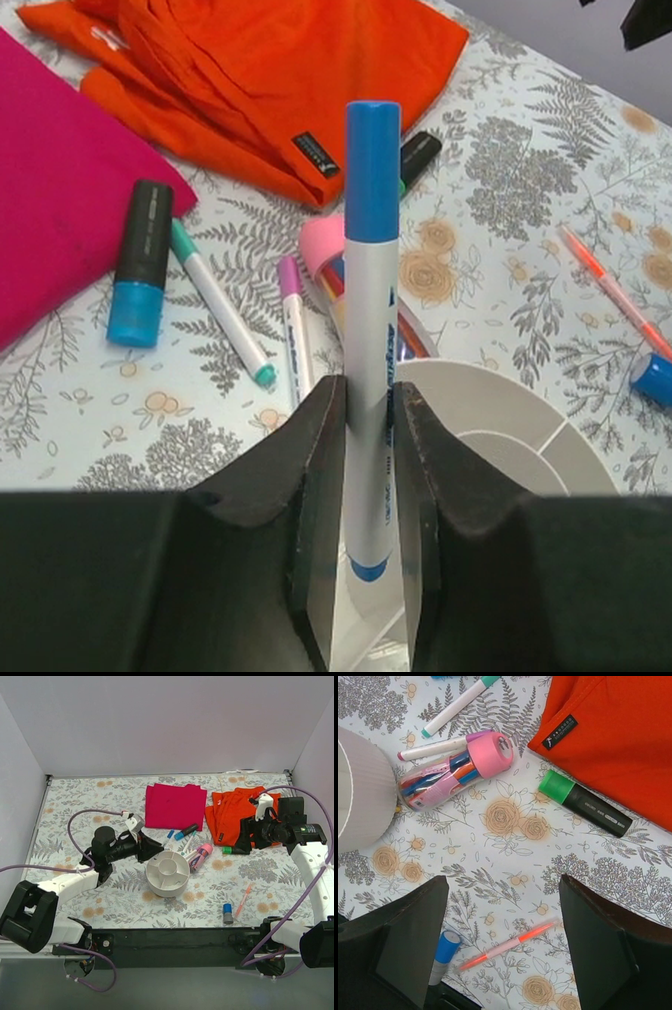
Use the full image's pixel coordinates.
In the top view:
A gripper closing on the blue-capped black marker at (138, 264) needs an opening of about 2.5 centimetres.
Of the blue cap at (372, 176) and the blue-capped black marker at (138, 264), the shallower in depth is the blue cap.
